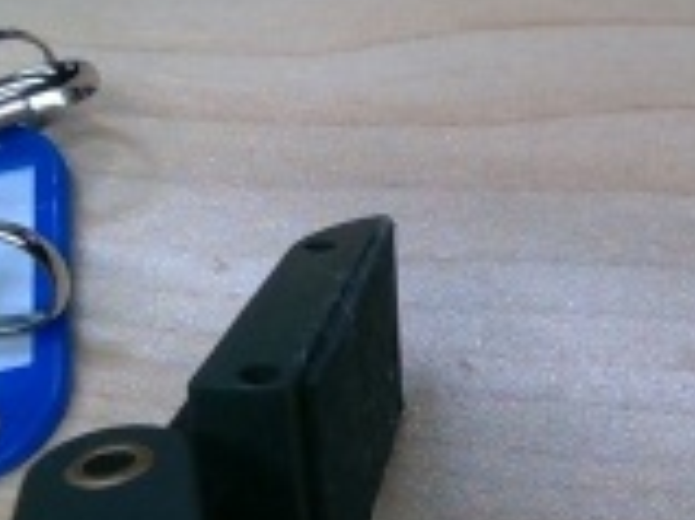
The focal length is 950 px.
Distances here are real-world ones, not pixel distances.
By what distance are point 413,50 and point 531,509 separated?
6.6cm

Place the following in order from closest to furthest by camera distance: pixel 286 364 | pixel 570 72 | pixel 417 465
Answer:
pixel 286 364
pixel 417 465
pixel 570 72

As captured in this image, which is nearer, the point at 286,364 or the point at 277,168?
the point at 286,364

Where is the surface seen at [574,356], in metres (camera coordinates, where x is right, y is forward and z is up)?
(0.026, 0.107, -0.011)

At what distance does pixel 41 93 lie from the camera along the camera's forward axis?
0.128m

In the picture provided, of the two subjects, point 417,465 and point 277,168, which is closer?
point 417,465

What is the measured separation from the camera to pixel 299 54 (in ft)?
0.449

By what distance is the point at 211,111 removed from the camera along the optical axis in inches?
5.30

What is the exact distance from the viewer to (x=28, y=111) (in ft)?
0.422

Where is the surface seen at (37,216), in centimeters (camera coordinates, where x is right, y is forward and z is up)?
(-3.6, 12.6, 0.5)

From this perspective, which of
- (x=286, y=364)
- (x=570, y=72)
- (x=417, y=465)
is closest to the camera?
(x=286, y=364)

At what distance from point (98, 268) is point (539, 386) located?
0.056 m

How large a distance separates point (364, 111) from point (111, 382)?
0.046 metres

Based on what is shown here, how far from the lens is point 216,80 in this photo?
0.450 ft

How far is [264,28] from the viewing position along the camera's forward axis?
14.0 centimetres

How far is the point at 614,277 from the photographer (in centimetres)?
11.1

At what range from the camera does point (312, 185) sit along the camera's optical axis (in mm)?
125

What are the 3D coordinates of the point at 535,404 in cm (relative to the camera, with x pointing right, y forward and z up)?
(2.1, 10.5, -1.6)

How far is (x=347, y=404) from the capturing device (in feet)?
0.253

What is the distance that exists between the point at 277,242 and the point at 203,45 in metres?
0.035

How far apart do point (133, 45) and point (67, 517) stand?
9.5cm

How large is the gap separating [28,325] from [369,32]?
2.30 inches
